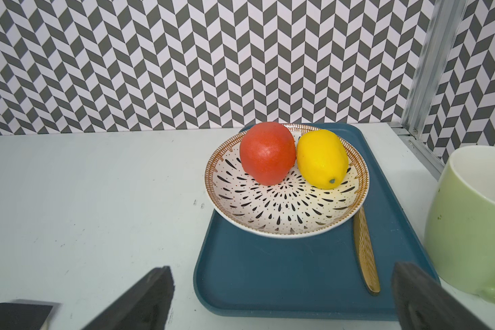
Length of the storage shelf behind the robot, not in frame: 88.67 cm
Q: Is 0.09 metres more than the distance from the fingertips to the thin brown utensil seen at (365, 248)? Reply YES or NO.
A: NO.
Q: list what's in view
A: tomato, lemon, patterned plate, blue tray, brown utensil, green cup, gripper fingers
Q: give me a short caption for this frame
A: Red and yellow produce on a patterned plate
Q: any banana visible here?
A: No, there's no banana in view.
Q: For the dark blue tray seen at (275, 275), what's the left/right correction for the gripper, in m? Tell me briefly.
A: Best guess: 0.017 metres to the right.
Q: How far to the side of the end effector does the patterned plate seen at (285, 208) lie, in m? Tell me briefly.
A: Estimate: 0.032 metres to the right.
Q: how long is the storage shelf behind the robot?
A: The storage shelf is 88.67 cm long.
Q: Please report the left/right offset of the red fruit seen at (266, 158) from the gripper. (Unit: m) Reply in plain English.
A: For the red fruit seen at (266, 158): 0.012 metres to the right.
